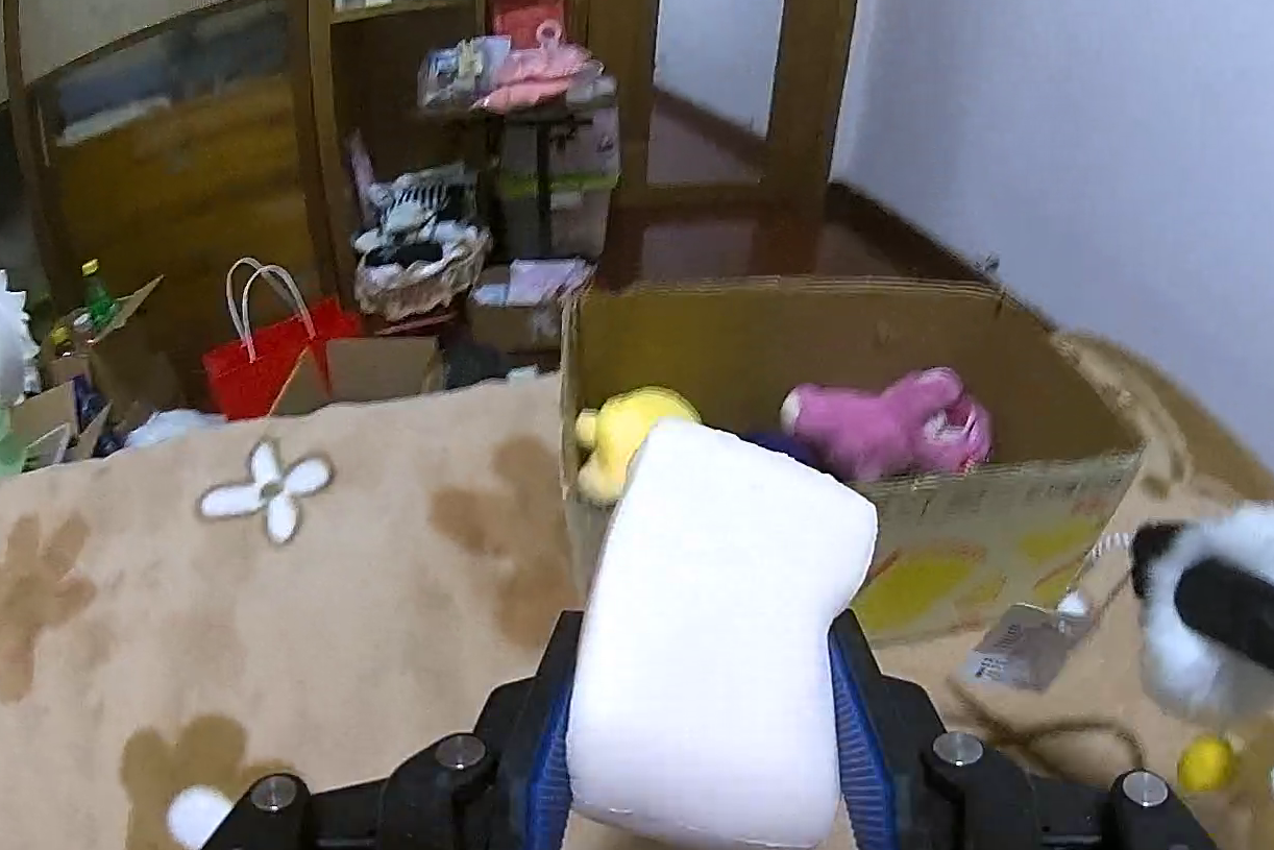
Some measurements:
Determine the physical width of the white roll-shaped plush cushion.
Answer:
The estimated width of the white roll-shaped plush cushion is 40 millimetres.
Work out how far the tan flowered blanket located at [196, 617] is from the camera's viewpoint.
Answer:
Measured from the camera, the tan flowered blanket is 252 millimetres away.
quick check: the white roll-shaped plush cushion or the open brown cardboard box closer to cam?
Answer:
Of the white roll-shaped plush cushion and the open brown cardboard box, the camera is closer to the white roll-shaped plush cushion.
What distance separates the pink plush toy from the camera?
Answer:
The camera depth at the pink plush toy is 316 millimetres.
